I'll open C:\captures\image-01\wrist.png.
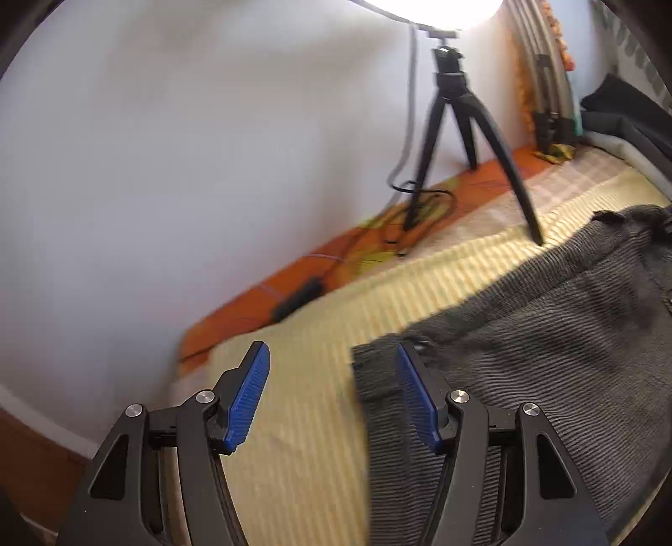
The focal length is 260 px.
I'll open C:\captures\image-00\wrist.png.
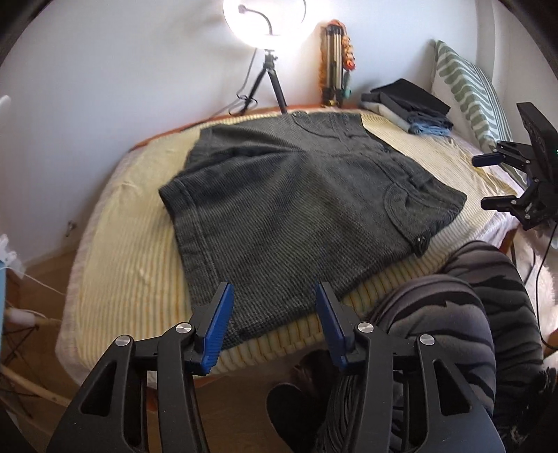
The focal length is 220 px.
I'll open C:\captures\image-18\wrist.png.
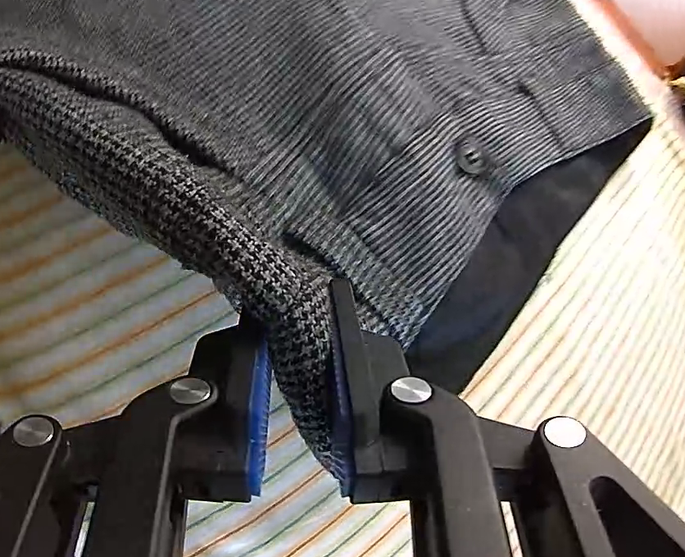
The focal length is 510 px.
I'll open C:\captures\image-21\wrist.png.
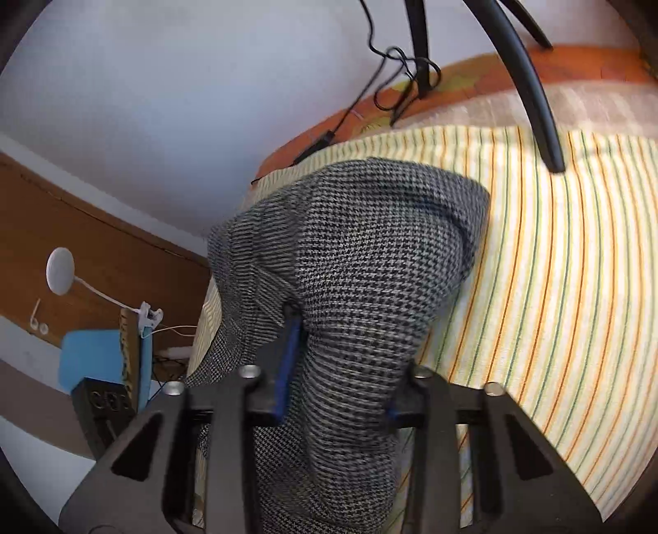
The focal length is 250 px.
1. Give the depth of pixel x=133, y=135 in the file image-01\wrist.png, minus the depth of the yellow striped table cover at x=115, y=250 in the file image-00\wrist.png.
-7.6 cm.
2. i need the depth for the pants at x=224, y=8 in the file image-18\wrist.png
17.7 cm.
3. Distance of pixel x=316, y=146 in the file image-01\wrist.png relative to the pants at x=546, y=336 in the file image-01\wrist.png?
25.6 cm.
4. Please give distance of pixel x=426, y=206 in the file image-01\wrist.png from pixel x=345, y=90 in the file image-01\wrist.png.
16.2 cm.
